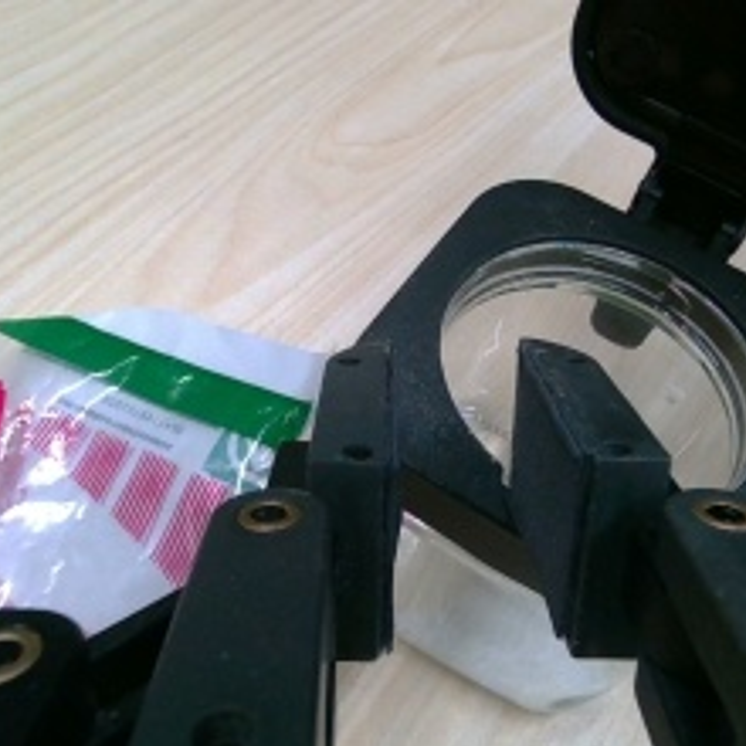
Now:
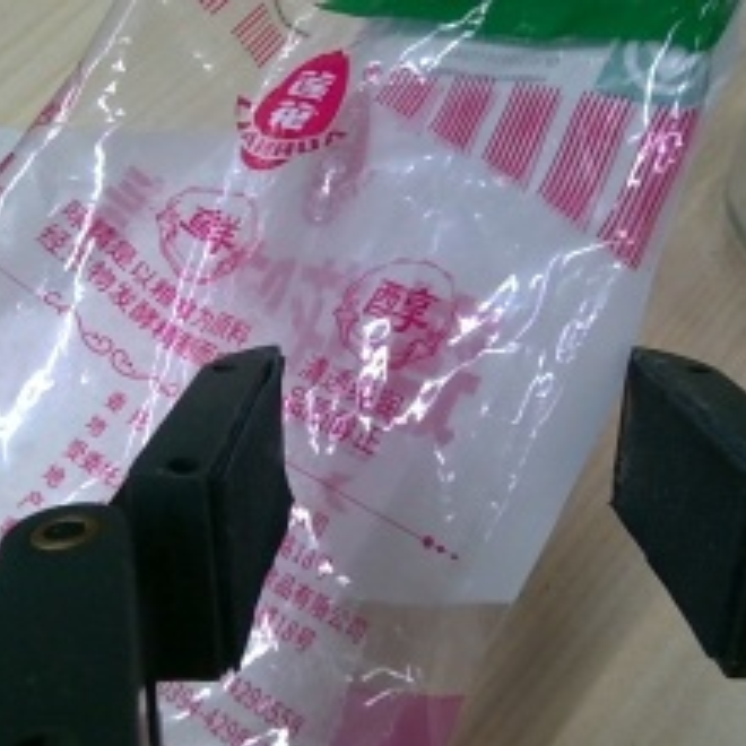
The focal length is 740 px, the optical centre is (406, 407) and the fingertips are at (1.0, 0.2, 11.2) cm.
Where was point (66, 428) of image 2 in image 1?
out of view
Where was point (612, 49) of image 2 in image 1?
[219, 435]
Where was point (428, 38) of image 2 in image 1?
[80, 384]
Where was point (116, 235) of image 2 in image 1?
out of view
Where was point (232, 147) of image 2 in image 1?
out of view
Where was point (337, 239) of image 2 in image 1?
out of view
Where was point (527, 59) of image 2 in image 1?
[159, 419]
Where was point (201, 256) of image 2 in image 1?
out of view
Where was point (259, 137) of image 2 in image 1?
out of view
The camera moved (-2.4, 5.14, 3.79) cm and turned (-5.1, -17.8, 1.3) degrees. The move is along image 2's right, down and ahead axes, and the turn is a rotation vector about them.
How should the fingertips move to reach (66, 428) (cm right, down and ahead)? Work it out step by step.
In image 1: out of view, so can't triangulate
Depth by eye ~ 12.0 cm
Right of the camera = (x - centre x) * depth / focal length = (66 - 406) * 12.0 / 740 = -5.5 cm
Down from the camera = (y - centre y) * depth / focal length = (428 - 407) * 12.0 / 740 = 0.3 cm
Offset = (right, down, depth) - fingertips = (-5.5, 0.3, 12.0) - (1.0, 0.2, 11.2) = (-6.5, 0.1, 0.8) cm
Would the fingertips close on that exact spot? no
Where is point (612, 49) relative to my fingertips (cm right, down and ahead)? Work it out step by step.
In image 1: (219, 435)
Lens distortion: small
Without the rotation = (219, 435) rotated by (5.1, 17.8, -1.3) degrees = (453, 370)
Shift in y = 370 - 49 = 321 px
Pixels from centre = 370 - 407 = -37 px
Depth = (focal length * move down - pixels from centre * move ahead) / shift = (740 * 5.14 - (-37) * 3.79) / 321 = (3803.6 - (-140.23)) / 321 = 3943.83 / 321 = 12.3 cm
Right of the camera = (x - centre x) * depth / focal length = (612 - 406) * 12.3 / 740 = 3.4 cm
Down from the camera = (y - centre y) * depth / focal length = (49 - 407) * 12.3 / 740 = -6.0 cm
Offset = (right, down, depth) - fingertips = (3.4, -6.0, 12.3) - (1.0, 0.2, 11.2) = (2.4, -6.2, 1.1) cm
Would the fingertips close on that exact spot? no
